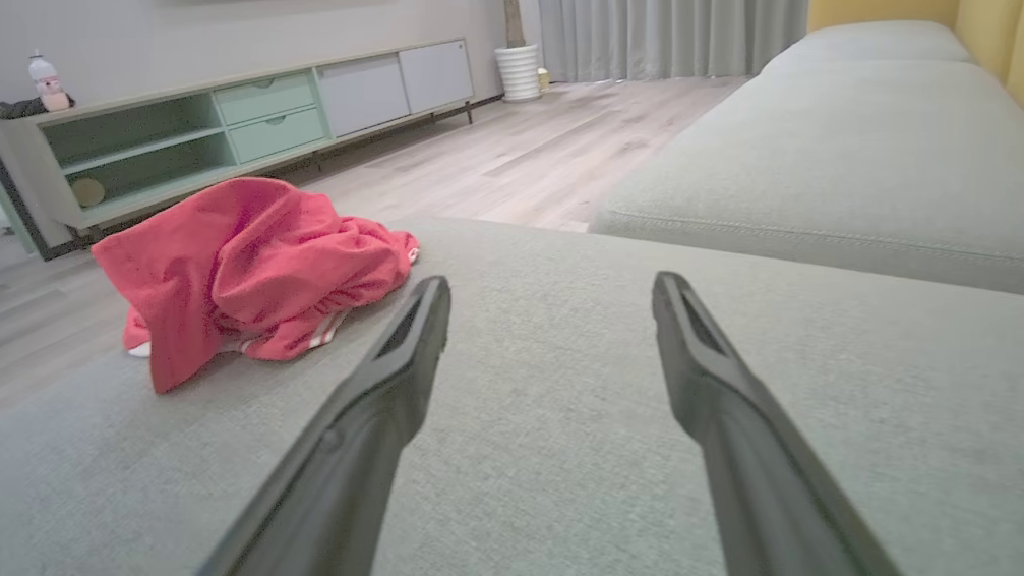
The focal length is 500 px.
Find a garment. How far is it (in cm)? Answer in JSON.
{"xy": [242, 272], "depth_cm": 34.0}
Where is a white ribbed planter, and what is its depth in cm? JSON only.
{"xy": [518, 58], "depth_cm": 344.5}
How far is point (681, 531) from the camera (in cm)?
19.7
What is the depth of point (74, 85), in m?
1.74
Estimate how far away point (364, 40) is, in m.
2.75
